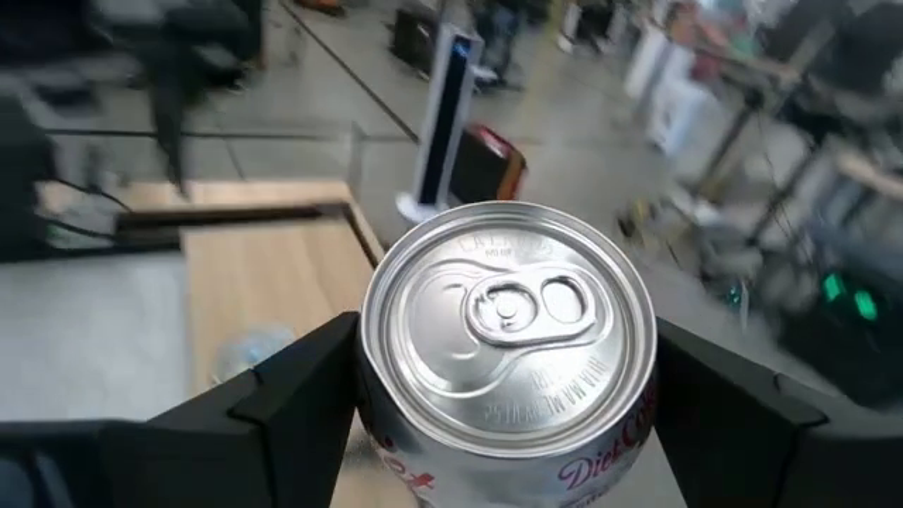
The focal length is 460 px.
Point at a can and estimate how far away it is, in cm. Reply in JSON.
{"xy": [505, 352], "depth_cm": 8.8}
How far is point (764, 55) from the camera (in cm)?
262.1
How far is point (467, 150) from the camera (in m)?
2.48
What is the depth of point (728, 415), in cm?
7.3
